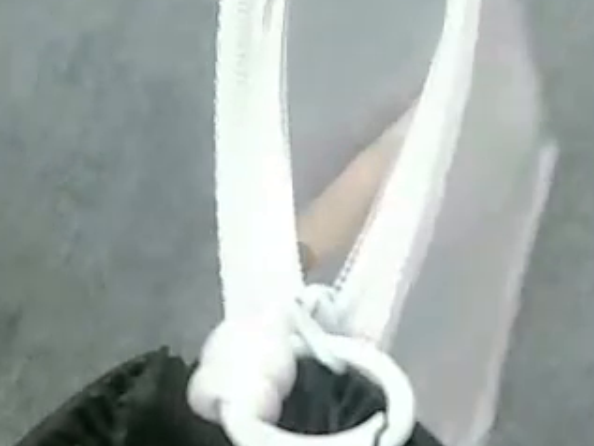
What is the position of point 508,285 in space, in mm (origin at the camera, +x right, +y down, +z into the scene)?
(80, 24, 323)

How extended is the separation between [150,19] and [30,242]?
0.091 metres

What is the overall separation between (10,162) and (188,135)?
0.203ft

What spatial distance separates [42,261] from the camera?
291 millimetres

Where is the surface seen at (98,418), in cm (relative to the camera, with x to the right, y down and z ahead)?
(-2.5, 2.5, 10.7)

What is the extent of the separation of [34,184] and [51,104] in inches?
1.14

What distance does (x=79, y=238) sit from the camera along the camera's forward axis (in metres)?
0.294

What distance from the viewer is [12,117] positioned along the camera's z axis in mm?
295

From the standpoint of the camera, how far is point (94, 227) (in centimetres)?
29.6

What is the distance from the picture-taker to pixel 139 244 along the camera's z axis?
298 mm

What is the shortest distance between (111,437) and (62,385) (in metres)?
0.193

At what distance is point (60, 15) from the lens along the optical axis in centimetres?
30.3

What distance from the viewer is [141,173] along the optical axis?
30.2 cm

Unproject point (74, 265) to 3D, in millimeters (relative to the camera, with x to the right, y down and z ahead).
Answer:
(-77, 15, 293)

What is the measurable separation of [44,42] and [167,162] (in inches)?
2.34

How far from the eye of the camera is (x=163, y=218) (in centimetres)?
30.2

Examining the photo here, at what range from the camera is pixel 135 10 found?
1.016ft

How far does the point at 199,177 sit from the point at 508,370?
0.136m
